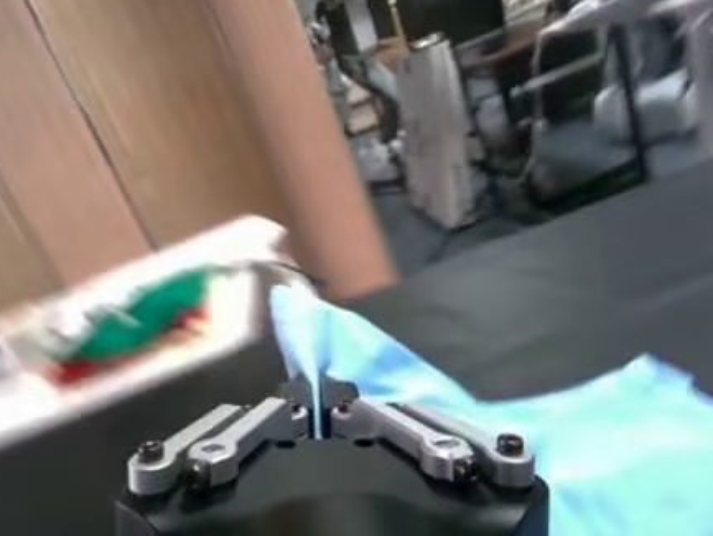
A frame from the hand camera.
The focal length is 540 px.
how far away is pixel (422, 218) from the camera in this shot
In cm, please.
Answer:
Somewhere near 313.5cm.
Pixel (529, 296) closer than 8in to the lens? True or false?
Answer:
false
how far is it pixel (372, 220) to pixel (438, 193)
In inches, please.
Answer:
Approximately 52.9in.
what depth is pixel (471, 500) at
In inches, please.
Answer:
Roughly 5.7in from the viewpoint.
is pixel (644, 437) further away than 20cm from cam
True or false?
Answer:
true
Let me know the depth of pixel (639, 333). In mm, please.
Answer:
Approximately 415mm.
